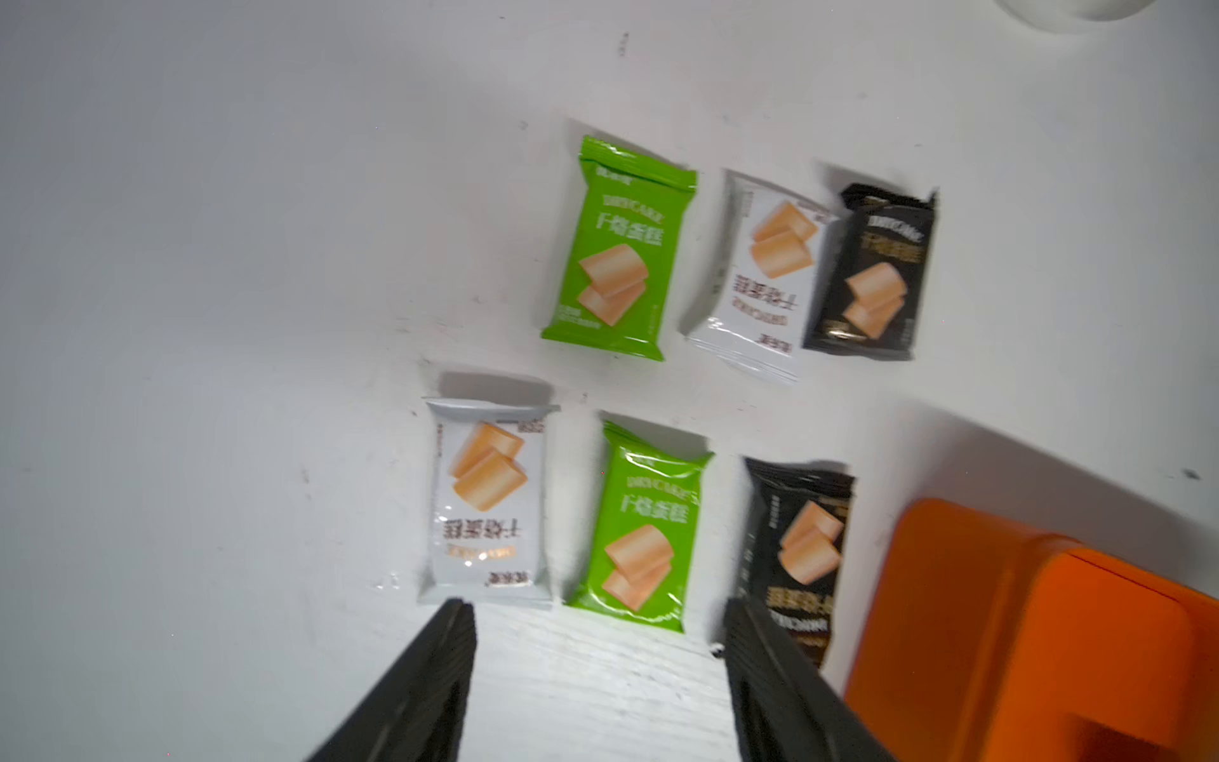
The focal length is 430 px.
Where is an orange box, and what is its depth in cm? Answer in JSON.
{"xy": [1035, 649], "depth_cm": 21.5}
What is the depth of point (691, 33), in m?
0.206
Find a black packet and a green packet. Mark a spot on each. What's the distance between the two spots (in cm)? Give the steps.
Black packet: at (886, 236), depth ≈ 19.5 cm
Green packet: at (624, 249), depth ≈ 18.2 cm
Offset across the image ≈ 12.1 cm
Depth offset = 19.5 − 18.2 = 1.3 cm
Straight-line distance = √(offset across the image² + depth offset²) = √(12.1² + 1.3²) = 12.2 cm
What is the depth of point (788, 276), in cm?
19.1
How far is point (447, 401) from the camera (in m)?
0.179
